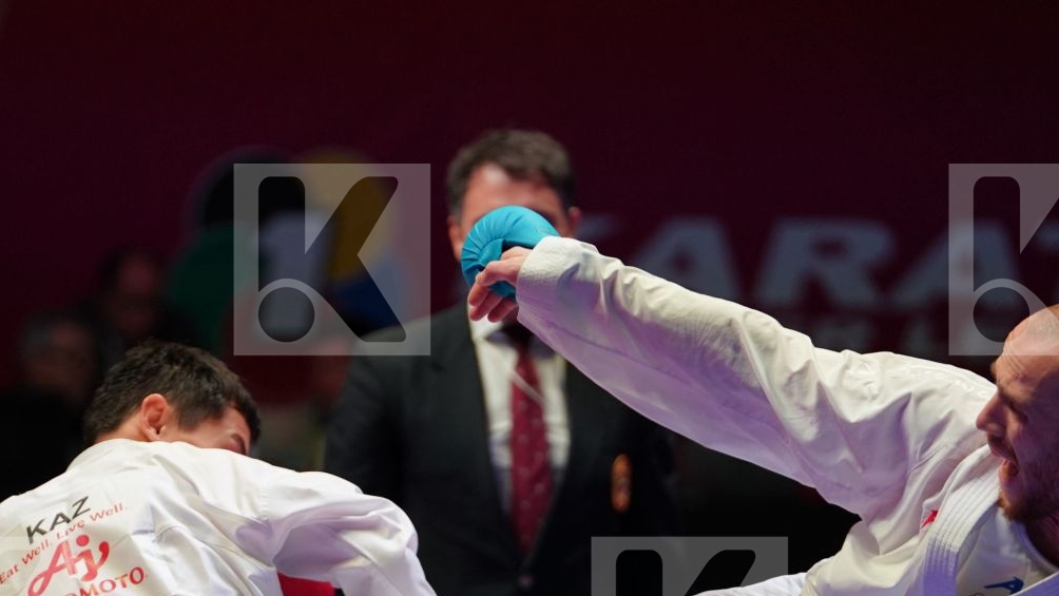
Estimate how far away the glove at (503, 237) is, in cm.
940.0
